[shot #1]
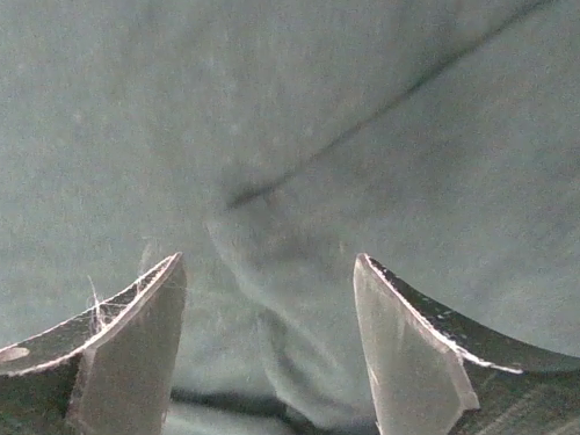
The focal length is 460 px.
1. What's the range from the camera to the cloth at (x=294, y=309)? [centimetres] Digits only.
20.9
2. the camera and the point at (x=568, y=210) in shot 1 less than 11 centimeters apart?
no
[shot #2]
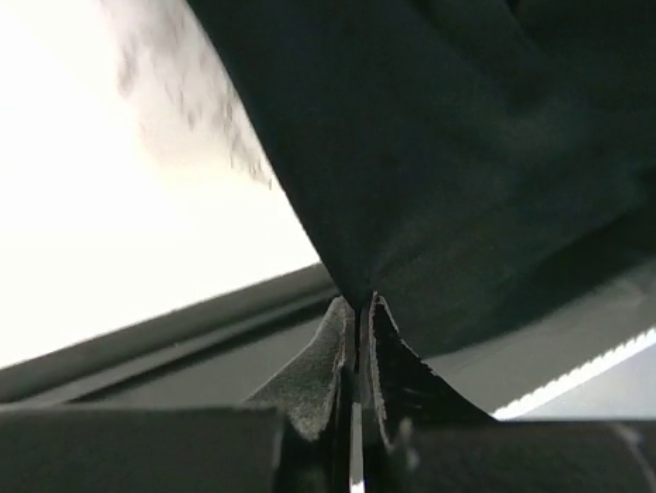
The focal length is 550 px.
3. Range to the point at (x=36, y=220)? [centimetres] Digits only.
21.3
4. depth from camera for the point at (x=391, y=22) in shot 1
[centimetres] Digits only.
16.4
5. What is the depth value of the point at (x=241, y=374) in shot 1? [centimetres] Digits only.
22.9
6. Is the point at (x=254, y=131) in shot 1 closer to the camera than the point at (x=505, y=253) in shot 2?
yes
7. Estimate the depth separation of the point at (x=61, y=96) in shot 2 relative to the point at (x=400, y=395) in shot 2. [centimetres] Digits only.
12.0
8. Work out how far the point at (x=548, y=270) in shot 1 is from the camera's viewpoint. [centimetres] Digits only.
17.5
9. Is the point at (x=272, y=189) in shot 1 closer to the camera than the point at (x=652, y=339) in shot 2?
yes
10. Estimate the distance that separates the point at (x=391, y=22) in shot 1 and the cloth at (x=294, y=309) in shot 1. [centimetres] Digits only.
12.7
